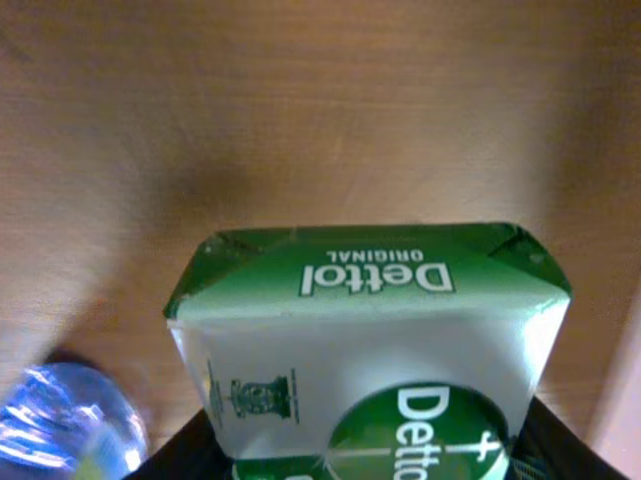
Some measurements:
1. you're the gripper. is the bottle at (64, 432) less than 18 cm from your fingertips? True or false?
true
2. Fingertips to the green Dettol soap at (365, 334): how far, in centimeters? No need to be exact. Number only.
5
